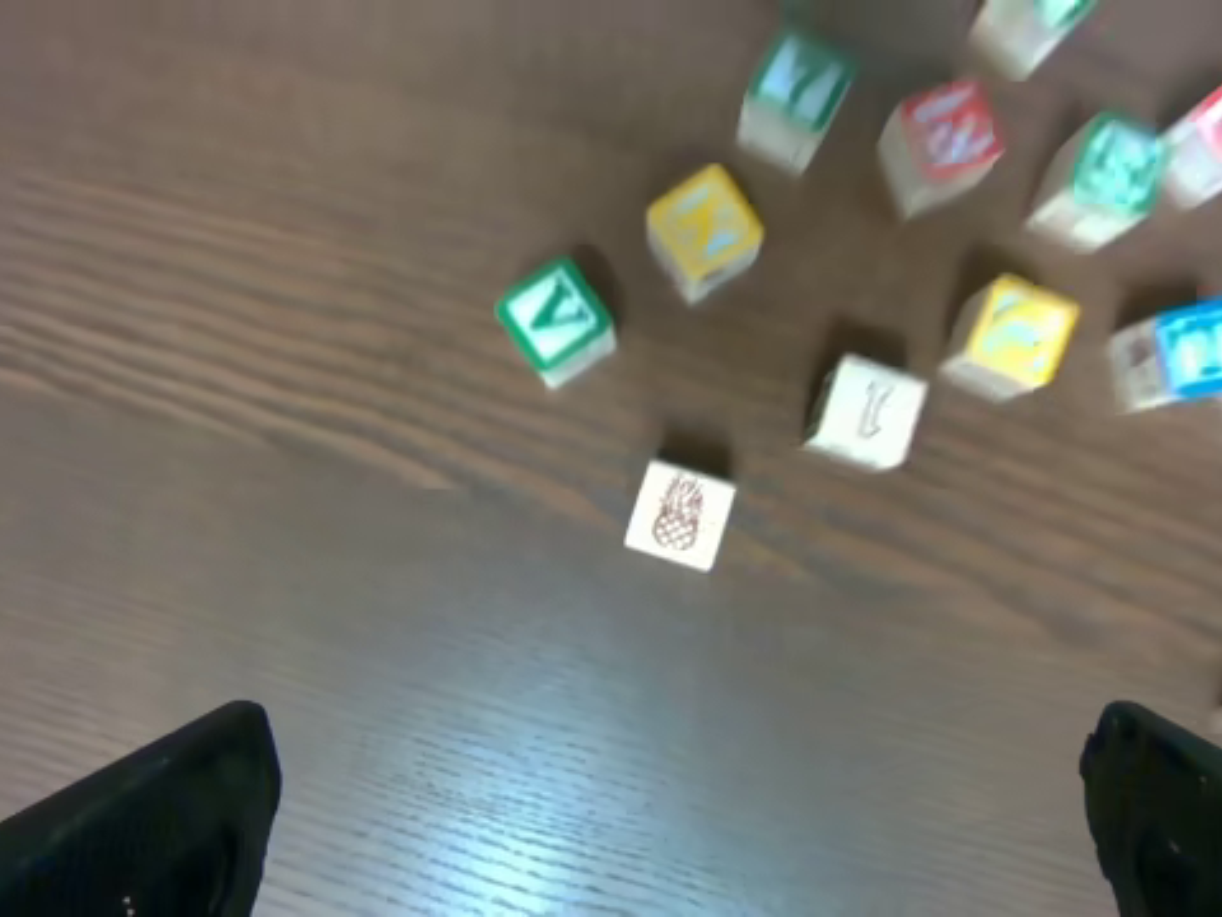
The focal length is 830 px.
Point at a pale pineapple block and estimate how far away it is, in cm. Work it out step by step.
Pixel: (686, 497)
Opposite edges: (636, 501), (724, 529)
Apparent size = √((724 − 636)² + (529 − 501)²) = 92 px
Real size ≈ 3.0 cm
Distance = focal length × real size / apparent size = 830 × 3.0 / 92 = 27.1 cm
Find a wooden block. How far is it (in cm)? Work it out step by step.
Pixel: (551, 309)
Opposite edges: (519, 349), (597, 295)
Apparent size = √((597 − 519)² + (349 − 295)²) = 95 px
Real size ≈ 3.2 cm
Distance = focal length × real size / apparent size = 830 × 3.2 / 95 = 28.0 cm
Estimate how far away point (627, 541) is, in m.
0.276
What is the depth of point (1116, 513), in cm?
30.8
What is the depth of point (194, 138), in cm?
31.6
